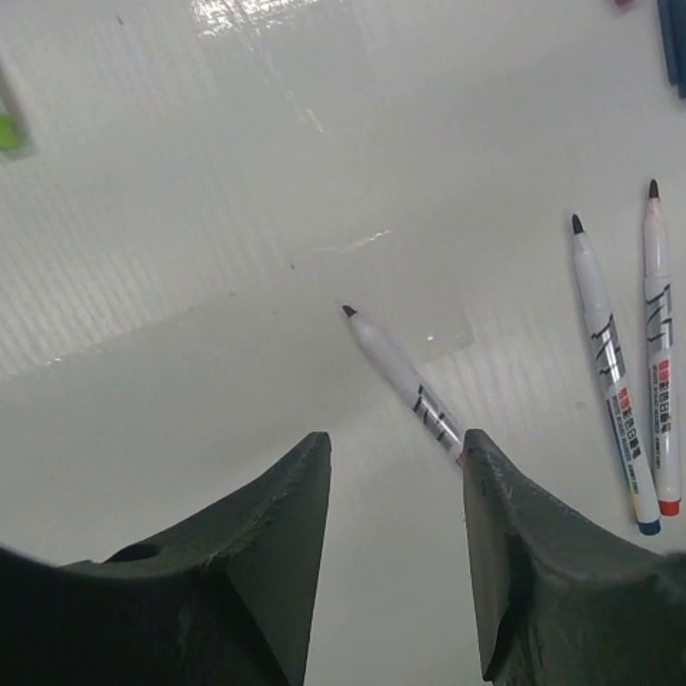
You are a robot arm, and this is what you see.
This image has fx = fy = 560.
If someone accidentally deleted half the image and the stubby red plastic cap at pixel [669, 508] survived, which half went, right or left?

left

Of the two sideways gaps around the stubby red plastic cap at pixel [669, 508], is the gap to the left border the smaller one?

no

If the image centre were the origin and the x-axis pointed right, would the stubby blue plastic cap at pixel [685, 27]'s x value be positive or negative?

positive

